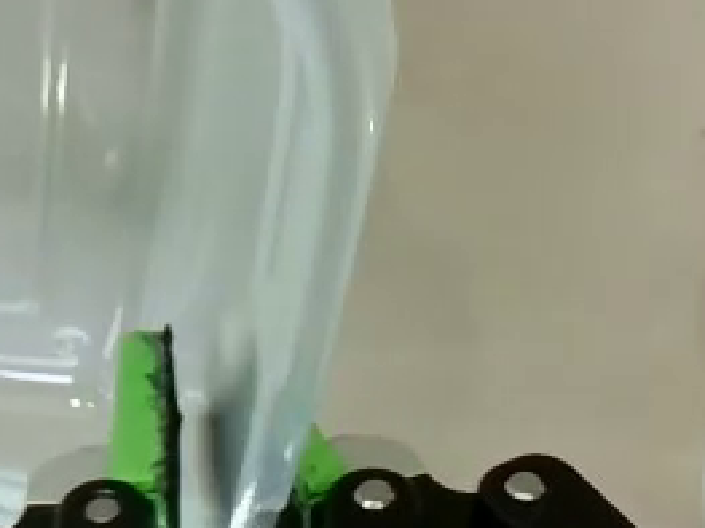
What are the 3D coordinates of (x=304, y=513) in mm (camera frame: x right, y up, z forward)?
(-6, -32, 124)

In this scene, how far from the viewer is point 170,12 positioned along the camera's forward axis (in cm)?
17.5

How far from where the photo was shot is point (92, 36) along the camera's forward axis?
178mm

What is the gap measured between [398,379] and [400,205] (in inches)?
2.14

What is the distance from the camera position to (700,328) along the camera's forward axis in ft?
0.793

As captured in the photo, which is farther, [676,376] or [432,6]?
[676,376]

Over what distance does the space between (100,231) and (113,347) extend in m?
0.035

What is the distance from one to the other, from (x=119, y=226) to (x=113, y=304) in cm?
2.3

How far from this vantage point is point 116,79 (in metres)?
0.185

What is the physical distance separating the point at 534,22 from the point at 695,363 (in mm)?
113

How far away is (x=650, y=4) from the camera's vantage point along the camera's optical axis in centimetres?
18.3

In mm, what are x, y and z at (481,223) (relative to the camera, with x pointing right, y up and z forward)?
(29, 9, 215)

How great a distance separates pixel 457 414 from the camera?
0.256 m

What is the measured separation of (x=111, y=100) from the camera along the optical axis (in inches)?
7.40

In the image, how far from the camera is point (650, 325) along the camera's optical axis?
0.785 ft

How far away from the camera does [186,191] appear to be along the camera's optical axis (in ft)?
0.657

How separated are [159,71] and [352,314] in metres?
0.077

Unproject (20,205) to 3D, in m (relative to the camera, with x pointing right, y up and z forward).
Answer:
(-0.072, 0.012, 0.203)

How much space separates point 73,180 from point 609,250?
0.122 m
